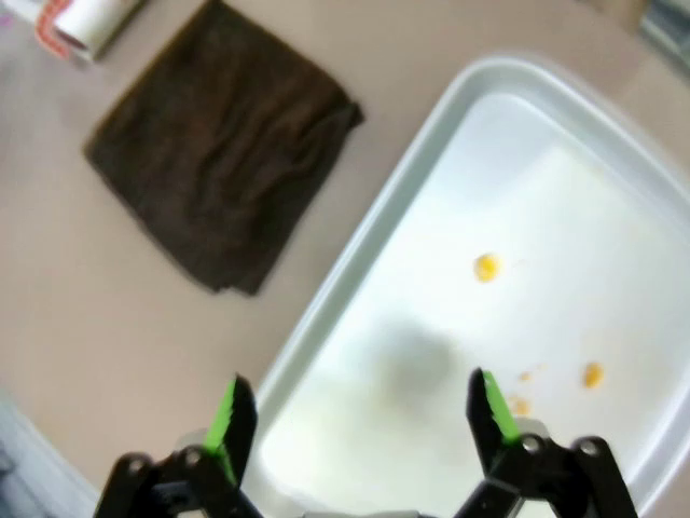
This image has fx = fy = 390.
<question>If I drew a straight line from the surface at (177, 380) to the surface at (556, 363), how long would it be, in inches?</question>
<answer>10 inches</answer>
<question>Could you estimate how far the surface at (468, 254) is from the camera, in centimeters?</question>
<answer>24 centimeters</answer>
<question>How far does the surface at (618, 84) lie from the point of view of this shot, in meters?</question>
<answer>0.24 meters</answer>
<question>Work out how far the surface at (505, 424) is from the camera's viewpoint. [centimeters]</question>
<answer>10 centimeters</answer>
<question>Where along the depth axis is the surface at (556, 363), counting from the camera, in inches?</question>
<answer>9 inches</answer>
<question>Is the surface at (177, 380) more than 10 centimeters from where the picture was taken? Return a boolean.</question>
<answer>true</answer>
